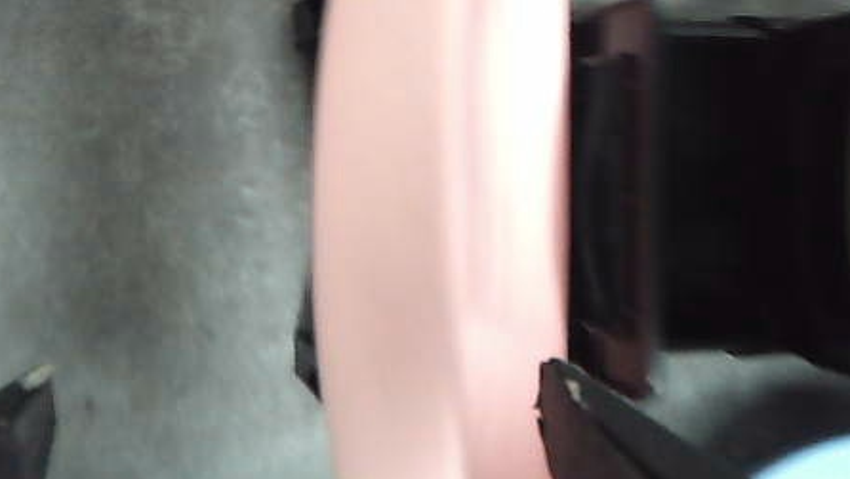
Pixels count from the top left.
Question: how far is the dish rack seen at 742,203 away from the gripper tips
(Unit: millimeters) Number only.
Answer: 234

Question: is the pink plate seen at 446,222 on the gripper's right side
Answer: Yes

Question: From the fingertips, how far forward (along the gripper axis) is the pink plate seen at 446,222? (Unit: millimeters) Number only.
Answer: 9

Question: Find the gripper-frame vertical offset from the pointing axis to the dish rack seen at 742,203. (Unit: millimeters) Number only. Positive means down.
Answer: 41

